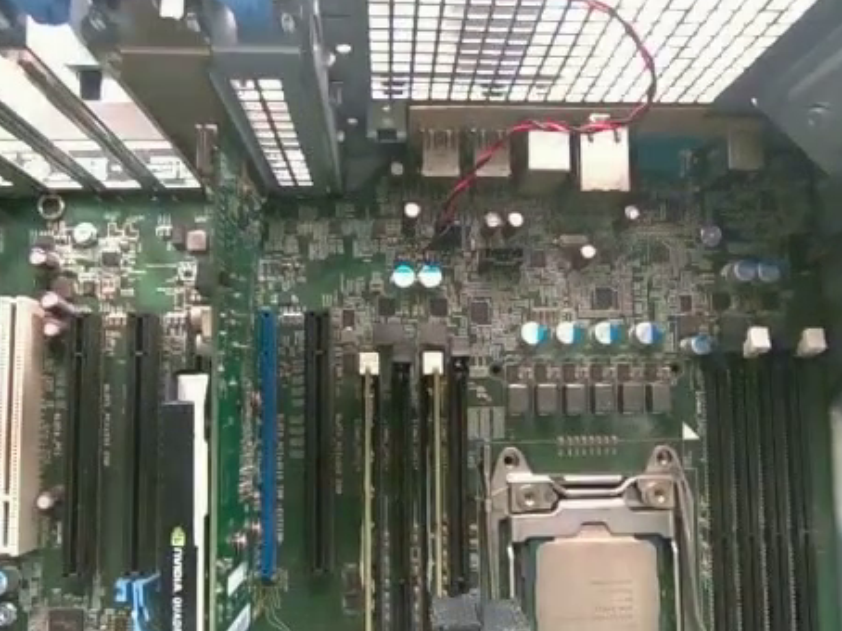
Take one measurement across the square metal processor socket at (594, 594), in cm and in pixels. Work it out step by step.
Actual size ≈ 4.4 cm
Opposite edges: (535, 594), (659, 594)
Apparent size = 659 − 535 = 124 px
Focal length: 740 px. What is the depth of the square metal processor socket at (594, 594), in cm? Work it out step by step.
Distance from the camera = focal length × actual size / apparent size = 740 × 4.4 / 124 = 26.3 cm
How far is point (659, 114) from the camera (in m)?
0.24
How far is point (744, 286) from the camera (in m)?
0.27
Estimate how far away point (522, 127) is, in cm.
24.6
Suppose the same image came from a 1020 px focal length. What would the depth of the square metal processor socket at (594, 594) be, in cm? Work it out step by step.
Distance from the camera = focal length × actual size / apparent size = 1020 × 4.4 / 124 = 36.2 cm
